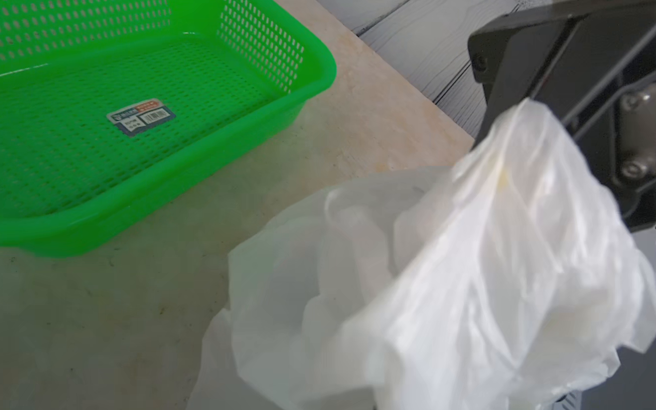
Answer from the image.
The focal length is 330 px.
Operator: What distance separates pixel (378,81) from the camera? Answer in a sentence.
Robot: Relative to the camera, pixel (378,81) sits at a depth of 61.4 cm.
Operator: Which one's nearer, pixel (498,75) or pixel (15,38)? Answer in a sentence.
Robot: Of pixel (498,75) and pixel (15,38), nearest the camera position is pixel (498,75).
Operator: Looking at this photo, what's the depth of pixel (128,70)? Answer in a sentence.
Robot: Seen from the camera, pixel (128,70) lies at a depth of 44.3 cm.
